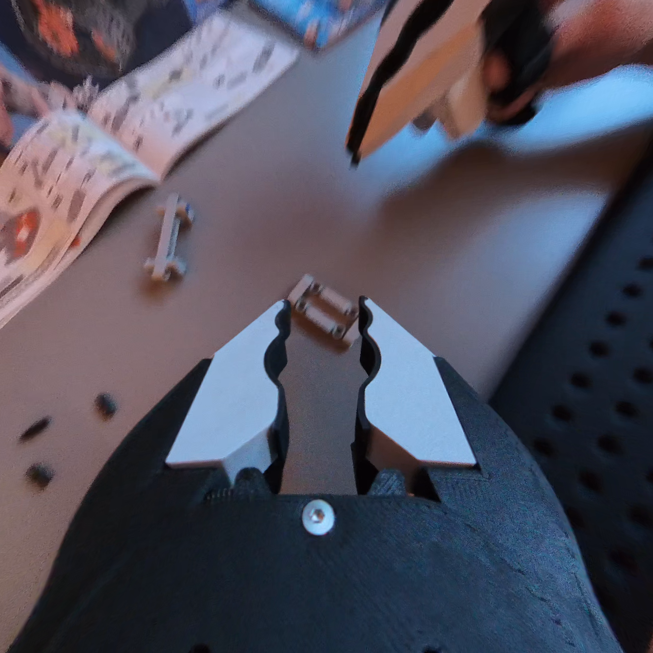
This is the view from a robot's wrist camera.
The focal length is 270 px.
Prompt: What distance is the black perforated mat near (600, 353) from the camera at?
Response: 15.3 cm

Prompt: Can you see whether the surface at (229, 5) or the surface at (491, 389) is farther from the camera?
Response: the surface at (229, 5)

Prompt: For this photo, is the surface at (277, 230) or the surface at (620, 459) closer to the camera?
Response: the surface at (620, 459)

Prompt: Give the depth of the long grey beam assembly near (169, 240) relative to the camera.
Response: 20.6 cm

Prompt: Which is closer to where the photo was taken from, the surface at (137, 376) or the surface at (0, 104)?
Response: the surface at (137, 376)

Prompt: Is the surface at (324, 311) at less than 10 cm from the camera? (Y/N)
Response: N

